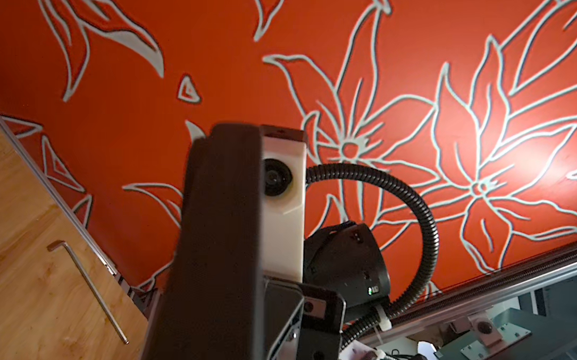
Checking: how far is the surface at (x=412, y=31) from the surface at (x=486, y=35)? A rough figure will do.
about 11 centimetres
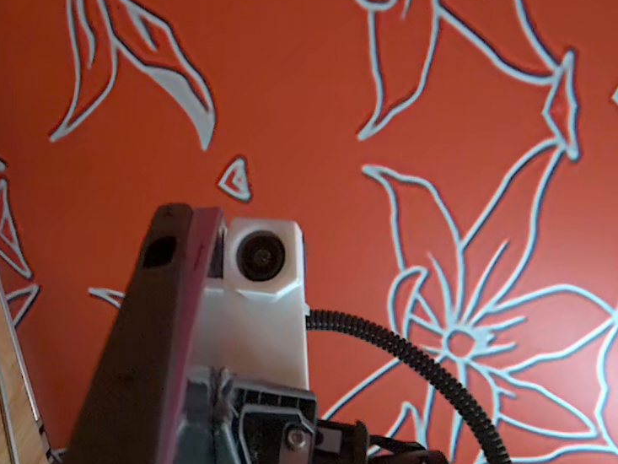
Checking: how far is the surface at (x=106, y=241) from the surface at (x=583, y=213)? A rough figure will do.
about 47 centimetres
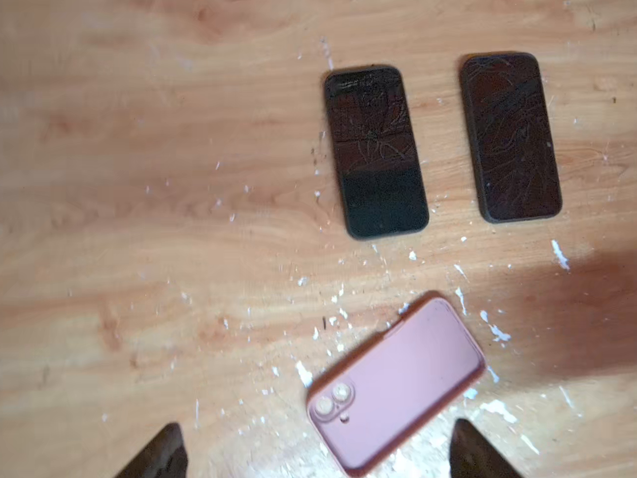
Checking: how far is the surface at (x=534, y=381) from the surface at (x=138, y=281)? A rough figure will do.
about 36 centimetres
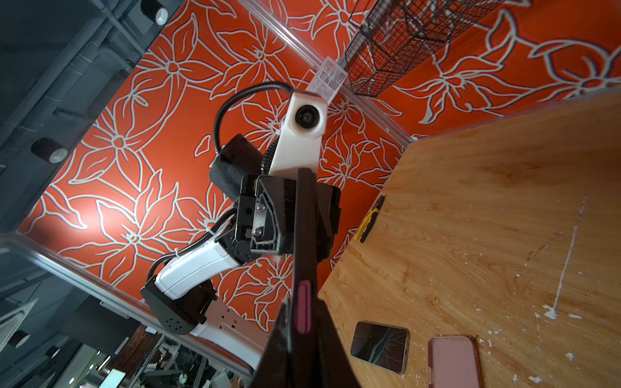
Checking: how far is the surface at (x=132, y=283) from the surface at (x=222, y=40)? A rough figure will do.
about 84 centimetres
